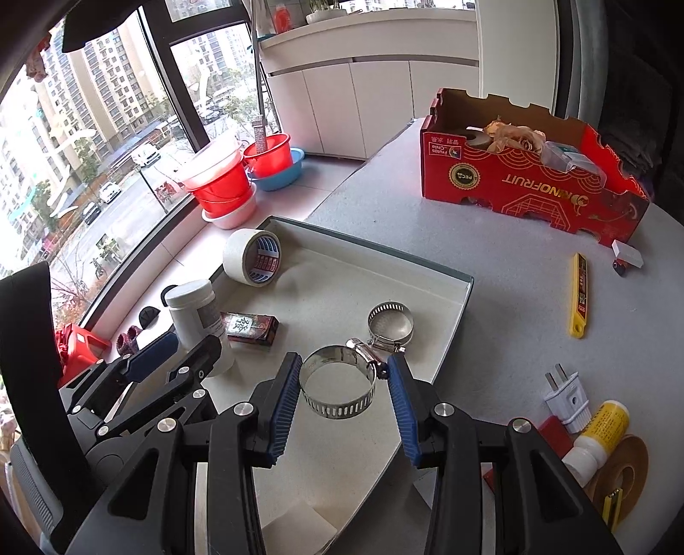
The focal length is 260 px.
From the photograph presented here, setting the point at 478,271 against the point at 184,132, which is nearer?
the point at 478,271

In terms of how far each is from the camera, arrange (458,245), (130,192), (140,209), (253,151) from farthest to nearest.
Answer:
(253,151) → (140,209) → (130,192) → (458,245)

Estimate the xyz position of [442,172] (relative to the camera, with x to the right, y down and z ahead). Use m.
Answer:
(0.105, -0.128, 0.250)

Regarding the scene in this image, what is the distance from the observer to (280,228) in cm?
26.0

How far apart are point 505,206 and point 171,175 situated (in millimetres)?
1530

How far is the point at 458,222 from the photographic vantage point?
0.258 metres

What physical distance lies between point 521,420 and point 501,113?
47.4cm

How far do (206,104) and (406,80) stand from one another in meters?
1.064

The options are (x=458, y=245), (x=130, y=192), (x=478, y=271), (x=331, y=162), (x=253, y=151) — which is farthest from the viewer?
(x=331, y=162)

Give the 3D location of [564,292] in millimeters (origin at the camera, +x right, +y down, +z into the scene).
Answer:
(209, 0, 186)

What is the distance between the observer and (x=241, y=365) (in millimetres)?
200

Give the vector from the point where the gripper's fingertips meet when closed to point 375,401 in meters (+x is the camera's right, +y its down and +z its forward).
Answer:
(0.020, 0.038, 0.040)

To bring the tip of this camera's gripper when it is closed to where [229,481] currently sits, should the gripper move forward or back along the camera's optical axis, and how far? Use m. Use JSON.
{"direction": "back", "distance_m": 0.084}

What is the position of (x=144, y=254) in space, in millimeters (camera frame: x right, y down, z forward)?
(-1047, -196, 1076)

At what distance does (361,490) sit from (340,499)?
15mm

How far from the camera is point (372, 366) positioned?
4.74 inches

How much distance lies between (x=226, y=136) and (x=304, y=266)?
111.9 cm

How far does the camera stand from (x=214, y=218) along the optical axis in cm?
117.8

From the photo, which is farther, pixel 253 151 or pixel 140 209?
pixel 253 151

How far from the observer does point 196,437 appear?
63mm

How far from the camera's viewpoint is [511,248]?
0.226 m

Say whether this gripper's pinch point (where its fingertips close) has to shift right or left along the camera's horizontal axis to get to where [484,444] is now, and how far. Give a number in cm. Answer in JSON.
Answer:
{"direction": "right", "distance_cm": 4.1}

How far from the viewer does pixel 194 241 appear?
4.162 ft

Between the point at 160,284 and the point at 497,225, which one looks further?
the point at 160,284

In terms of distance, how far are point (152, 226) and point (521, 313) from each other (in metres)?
1.591

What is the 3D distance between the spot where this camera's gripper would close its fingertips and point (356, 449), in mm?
72

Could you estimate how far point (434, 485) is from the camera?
0.130 m
